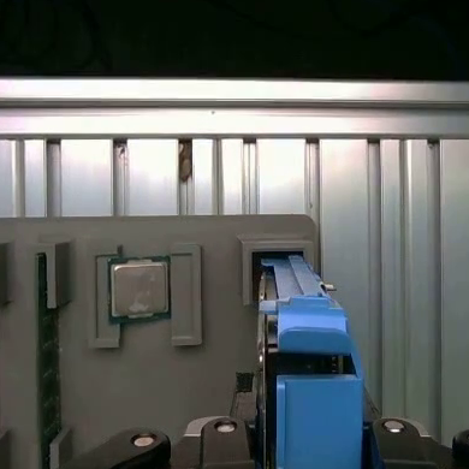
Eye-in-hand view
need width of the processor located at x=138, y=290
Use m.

0.034 m wide.

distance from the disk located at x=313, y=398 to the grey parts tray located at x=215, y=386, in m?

It comes to 0.193 m.

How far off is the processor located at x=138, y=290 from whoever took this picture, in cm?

The processor located at x=138, y=290 sits about 27.7 cm away.

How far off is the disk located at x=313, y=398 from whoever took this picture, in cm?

11.2 cm.

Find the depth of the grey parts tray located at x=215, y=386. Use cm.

Approximately 28.9 cm.

